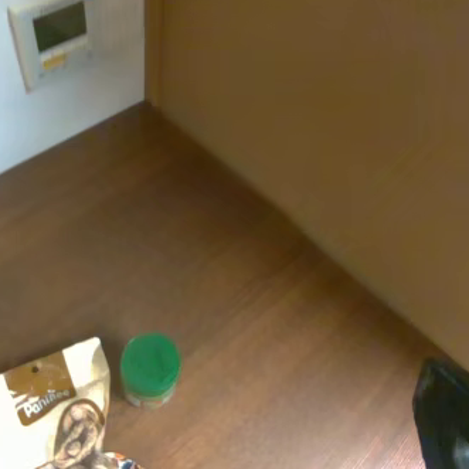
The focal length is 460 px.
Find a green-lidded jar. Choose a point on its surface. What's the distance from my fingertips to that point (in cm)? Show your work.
Where the fingertips would meet: at (179, 381), depth: about 9.5 cm
Green-lidded jar: at (150, 360), depth: about 51.0 cm
Ahead = object depth - fingertip depth = 51.0 - 9.5 = 41.5 cm
Right of the fingertips: about -3.2 cm
Down from the fingertips: about 12.9 cm
Distance = sqrt(ahead^2 + right^2 + down^2) = sqrt(41.5^2 + (-3.2)^2 + 12.9^2) = 43.6 cm
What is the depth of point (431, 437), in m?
0.08
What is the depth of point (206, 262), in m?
0.69
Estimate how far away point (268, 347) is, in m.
0.61
